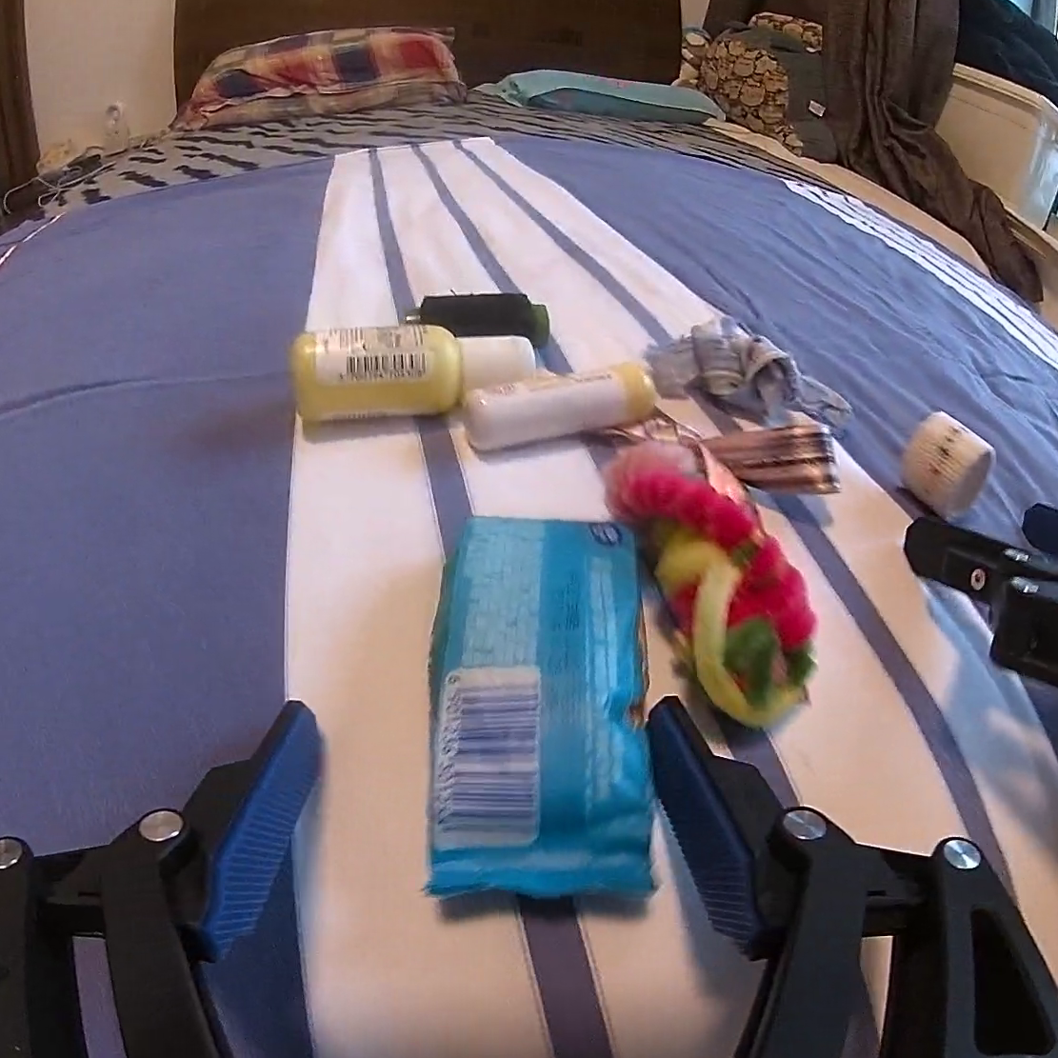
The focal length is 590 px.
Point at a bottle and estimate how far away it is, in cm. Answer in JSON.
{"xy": [544, 408], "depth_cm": 18.1}
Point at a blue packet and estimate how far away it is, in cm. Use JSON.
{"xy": [539, 669], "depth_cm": 11.1}
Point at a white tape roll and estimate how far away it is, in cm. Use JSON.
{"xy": [947, 463], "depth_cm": 15.2}
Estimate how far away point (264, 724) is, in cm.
12.2
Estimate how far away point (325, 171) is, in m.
0.510
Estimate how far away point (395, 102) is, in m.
1.009
